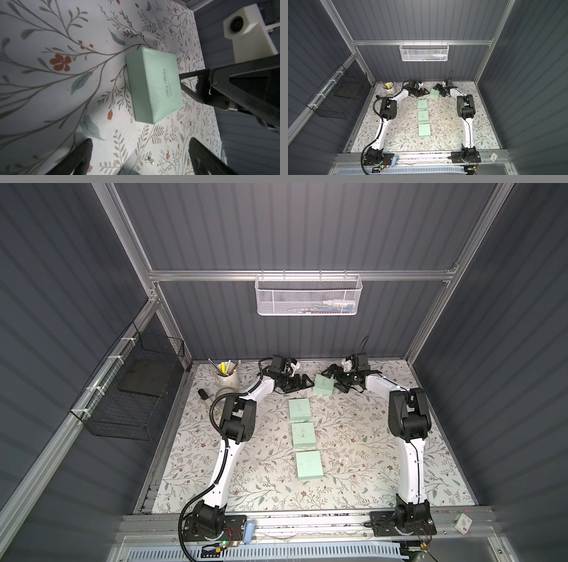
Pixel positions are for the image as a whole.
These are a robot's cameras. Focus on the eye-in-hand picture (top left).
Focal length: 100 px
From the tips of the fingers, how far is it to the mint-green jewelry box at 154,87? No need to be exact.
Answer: 6 cm
